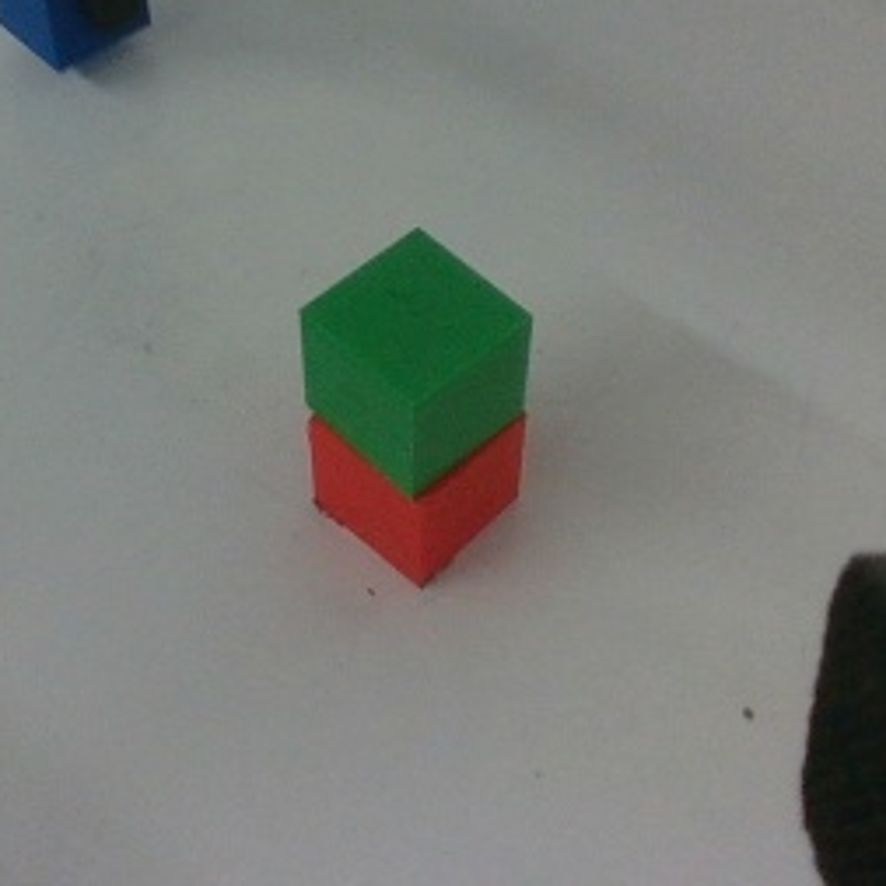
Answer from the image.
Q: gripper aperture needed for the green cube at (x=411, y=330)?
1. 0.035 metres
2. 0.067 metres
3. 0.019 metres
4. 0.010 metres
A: 2
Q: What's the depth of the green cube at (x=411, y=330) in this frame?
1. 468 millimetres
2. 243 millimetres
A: 1
